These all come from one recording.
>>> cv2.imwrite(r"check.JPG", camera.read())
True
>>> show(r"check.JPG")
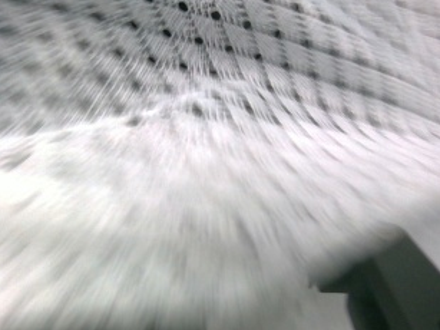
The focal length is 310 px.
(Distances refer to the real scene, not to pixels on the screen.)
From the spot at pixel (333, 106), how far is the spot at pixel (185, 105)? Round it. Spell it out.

eight centimetres

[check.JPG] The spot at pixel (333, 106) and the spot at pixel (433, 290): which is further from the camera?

the spot at pixel (333, 106)

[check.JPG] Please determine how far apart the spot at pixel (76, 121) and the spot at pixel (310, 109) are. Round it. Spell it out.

twelve centimetres

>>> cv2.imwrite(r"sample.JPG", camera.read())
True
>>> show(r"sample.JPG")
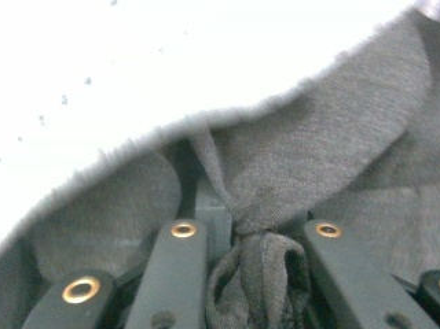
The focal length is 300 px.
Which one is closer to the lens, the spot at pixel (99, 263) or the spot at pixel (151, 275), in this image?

the spot at pixel (151, 275)

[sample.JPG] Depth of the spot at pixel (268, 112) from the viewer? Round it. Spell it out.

eleven centimetres

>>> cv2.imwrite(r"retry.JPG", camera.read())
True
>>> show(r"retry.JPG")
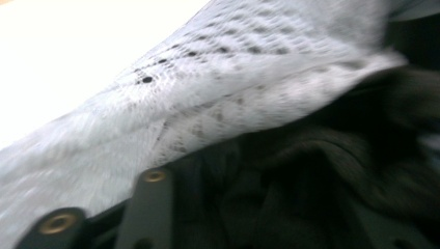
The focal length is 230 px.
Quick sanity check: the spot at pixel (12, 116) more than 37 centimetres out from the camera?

no

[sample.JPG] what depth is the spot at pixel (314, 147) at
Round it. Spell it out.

ten centimetres

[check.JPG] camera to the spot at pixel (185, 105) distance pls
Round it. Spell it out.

seventeen centimetres

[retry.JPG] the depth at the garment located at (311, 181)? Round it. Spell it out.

eight centimetres

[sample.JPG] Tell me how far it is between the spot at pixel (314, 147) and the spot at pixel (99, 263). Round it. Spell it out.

eight centimetres

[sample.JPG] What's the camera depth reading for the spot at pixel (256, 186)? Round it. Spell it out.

nine centimetres

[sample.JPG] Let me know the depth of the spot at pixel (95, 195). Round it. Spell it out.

nine centimetres

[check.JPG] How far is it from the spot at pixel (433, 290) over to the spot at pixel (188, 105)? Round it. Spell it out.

fourteen centimetres

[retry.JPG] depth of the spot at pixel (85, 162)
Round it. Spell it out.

ten centimetres

